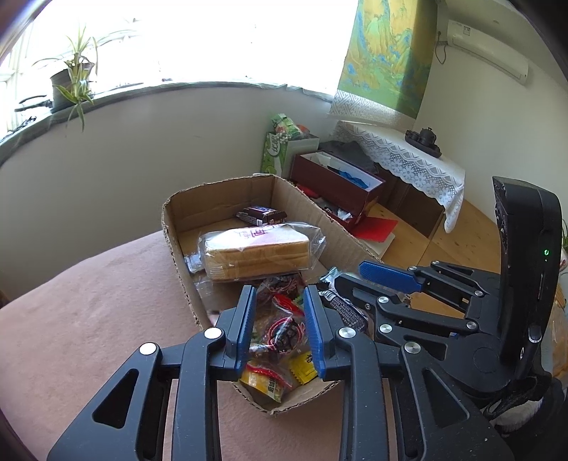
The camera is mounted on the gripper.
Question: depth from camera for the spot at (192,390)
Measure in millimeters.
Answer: 50 millimeters

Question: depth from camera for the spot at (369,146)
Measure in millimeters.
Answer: 938 millimeters

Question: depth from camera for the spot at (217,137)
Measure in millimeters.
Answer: 649 millimeters

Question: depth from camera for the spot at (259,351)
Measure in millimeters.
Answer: 154 millimeters

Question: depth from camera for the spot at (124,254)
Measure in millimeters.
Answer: 237 millimeters

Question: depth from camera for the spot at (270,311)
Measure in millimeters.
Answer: 212 millimeters

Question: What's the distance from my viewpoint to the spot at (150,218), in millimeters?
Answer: 637 millimeters

